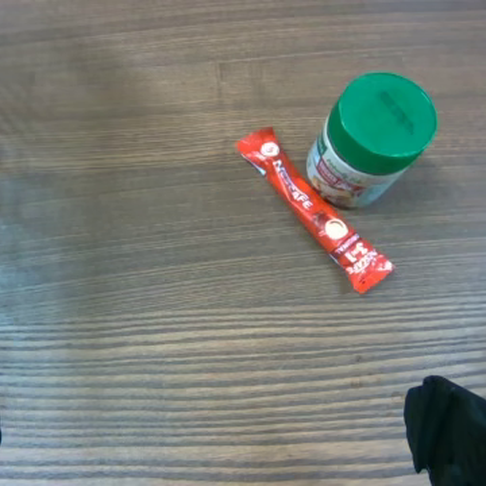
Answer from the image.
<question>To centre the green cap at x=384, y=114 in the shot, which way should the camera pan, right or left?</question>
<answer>right</answer>
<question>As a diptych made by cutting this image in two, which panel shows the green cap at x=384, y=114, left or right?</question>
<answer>right</answer>
